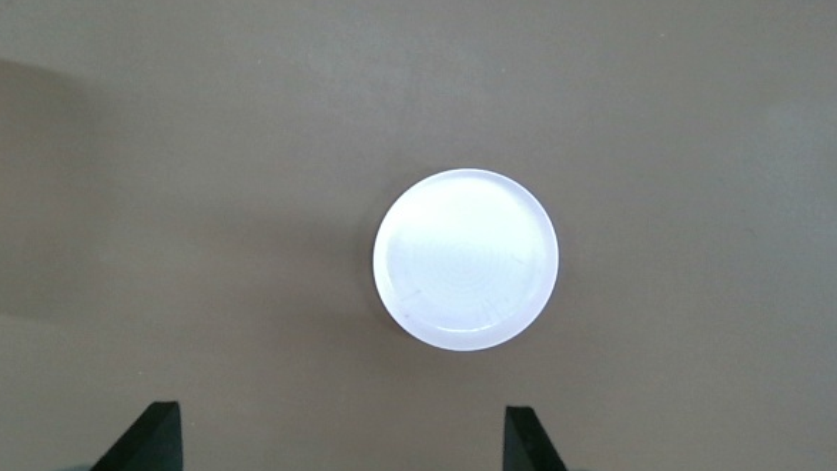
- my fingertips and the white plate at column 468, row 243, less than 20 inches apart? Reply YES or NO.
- YES
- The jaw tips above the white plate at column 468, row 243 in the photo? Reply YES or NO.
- NO
